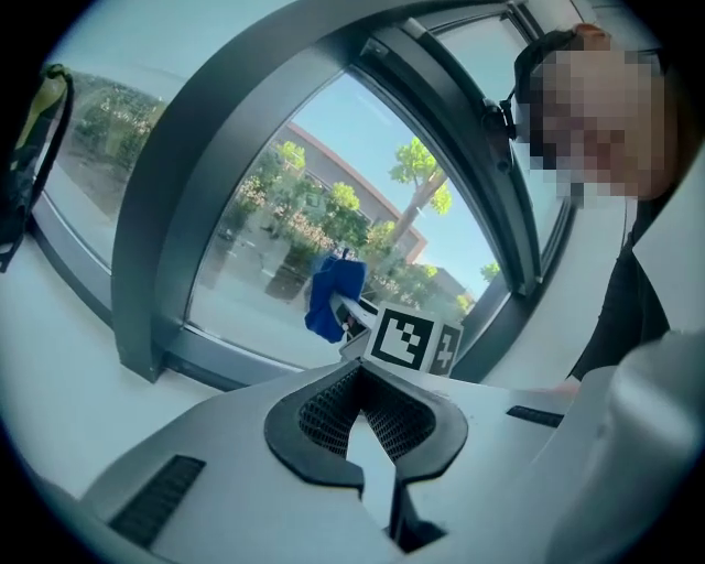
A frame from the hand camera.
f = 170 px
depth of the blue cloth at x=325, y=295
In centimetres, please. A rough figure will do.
about 26 cm

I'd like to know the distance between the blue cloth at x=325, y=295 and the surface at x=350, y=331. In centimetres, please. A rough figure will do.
about 8 cm

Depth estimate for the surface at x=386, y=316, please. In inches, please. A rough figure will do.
about 6 in

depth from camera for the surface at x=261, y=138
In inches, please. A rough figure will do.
about 7 in

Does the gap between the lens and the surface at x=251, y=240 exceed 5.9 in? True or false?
true

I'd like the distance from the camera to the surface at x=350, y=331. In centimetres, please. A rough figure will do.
about 20 cm

